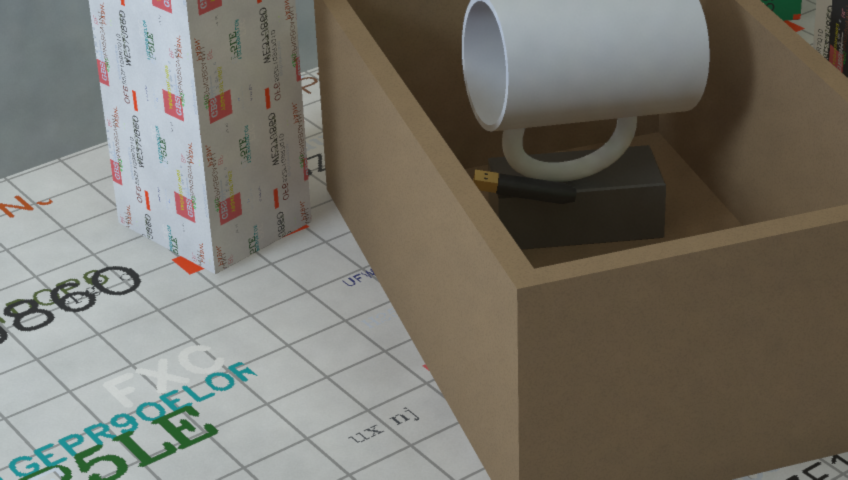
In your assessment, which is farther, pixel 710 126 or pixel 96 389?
pixel 710 126

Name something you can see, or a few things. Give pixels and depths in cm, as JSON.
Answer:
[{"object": "plug", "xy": [524, 187], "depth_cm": 97.5}, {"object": "mug", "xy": [580, 70], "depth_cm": 92.4}]

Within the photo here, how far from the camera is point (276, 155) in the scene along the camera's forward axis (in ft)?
3.276

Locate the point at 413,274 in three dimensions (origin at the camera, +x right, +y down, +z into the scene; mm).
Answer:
(-5, 16, 914)

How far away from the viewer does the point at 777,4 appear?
121.5 cm

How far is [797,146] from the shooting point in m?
0.935

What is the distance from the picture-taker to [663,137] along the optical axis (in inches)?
43.13

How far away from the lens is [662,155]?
1.079 m

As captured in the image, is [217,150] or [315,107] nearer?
[217,150]

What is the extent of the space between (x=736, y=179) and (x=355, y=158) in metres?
0.196

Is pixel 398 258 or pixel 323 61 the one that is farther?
pixel 323 61

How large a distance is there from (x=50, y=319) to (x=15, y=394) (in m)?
0.062

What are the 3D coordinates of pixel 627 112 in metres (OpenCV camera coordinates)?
(0.098, -0.061, 0.952)

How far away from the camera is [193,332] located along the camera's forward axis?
954 mm

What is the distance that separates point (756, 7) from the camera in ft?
3.158

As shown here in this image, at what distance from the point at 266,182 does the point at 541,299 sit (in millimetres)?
272

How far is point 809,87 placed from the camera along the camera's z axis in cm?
91.1

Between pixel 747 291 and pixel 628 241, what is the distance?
0.697ft
